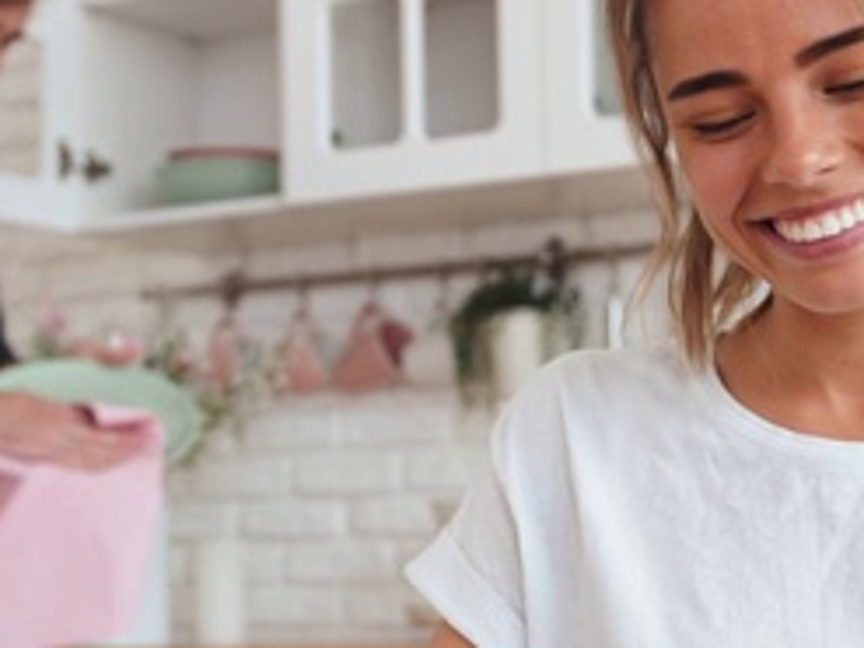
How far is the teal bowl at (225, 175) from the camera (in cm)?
346.3
